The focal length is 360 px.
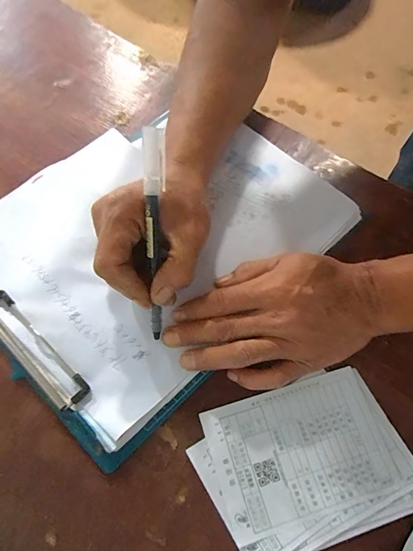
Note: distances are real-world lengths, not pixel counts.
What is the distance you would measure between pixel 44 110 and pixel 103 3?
61.41 inches

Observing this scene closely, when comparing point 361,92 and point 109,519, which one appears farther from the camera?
point 361,92

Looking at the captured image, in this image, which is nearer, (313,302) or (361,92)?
(313,302)

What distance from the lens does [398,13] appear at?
1485mm

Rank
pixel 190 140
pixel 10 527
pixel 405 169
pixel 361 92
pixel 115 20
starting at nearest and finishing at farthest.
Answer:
pixel 10 527 → pixel 190 140 → pixel 405 169 → pixel 361 92 → pixel 115 20

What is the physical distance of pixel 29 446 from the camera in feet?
0.853

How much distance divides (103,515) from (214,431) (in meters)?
0.099

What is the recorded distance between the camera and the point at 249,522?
0.237 metres

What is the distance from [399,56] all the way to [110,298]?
162.9 cm

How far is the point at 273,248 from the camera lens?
33.0cm

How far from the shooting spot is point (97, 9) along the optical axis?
1630 millimetres

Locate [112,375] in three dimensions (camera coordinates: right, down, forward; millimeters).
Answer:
(-75, 80, 277)

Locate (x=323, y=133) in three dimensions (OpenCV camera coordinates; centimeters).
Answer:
(42.3, -50.6, 137.6)

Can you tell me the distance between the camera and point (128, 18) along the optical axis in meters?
1.603

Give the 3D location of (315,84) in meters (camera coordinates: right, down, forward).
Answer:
(0.404, -0.695, 1.422)

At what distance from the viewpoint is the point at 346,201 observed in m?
0.349

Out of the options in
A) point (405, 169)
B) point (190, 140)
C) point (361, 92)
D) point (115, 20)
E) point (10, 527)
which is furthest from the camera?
point (115, 20)

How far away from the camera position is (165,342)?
28.6 centimetres

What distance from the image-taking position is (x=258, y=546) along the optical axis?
0.229 metres

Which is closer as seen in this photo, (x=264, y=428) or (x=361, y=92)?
(x=264, y=428)

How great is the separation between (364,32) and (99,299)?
168.7 cm

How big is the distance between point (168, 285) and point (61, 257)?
0.392ft

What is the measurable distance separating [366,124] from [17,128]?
1290mm
